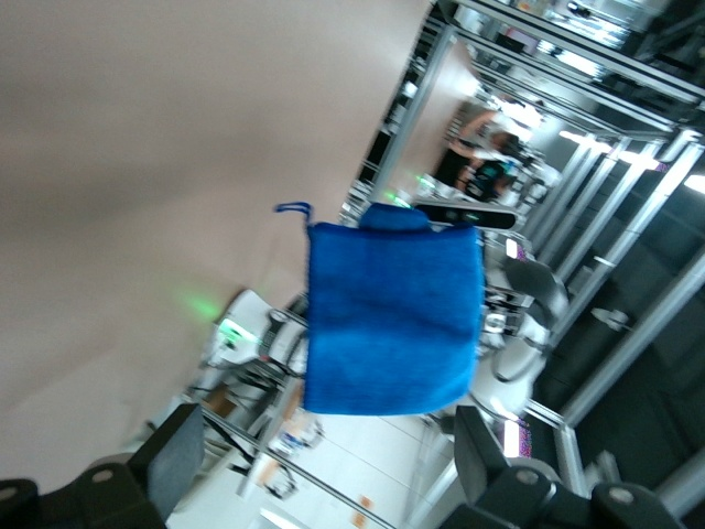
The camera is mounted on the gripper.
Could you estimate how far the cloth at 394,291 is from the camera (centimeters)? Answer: Estimated at 32.2 centimeters.
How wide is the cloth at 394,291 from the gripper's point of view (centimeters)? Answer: Maybe 13.4 centimeters.
